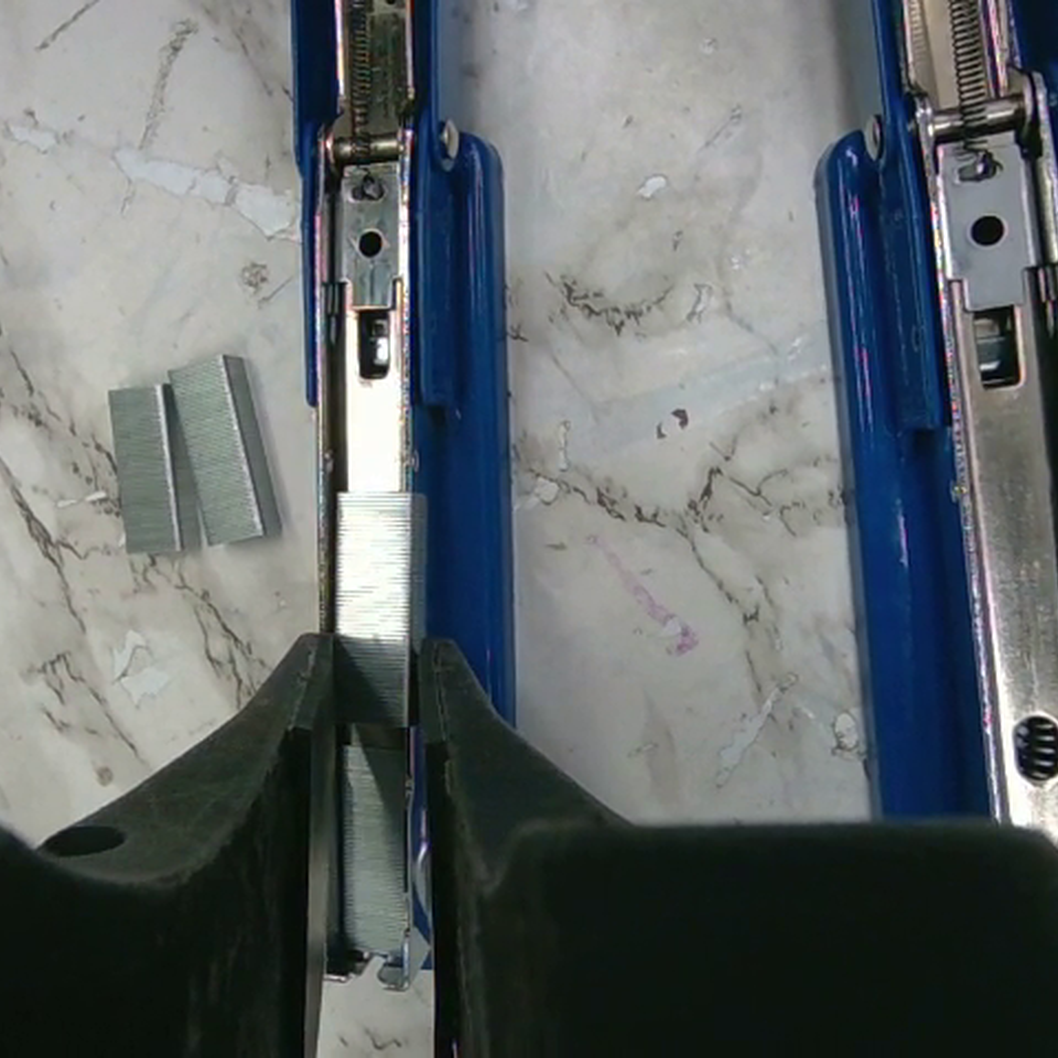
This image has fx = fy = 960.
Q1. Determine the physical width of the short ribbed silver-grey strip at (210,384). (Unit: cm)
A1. 1.4 centimeters

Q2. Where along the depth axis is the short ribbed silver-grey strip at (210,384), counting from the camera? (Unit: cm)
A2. 18.2 centimeters

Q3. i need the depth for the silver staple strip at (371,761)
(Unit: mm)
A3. 152 millimeters

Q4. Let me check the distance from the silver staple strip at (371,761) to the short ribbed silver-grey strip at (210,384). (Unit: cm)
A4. 7.8 centimeters

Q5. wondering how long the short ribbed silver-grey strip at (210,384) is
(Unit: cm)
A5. 3.4 centimeters

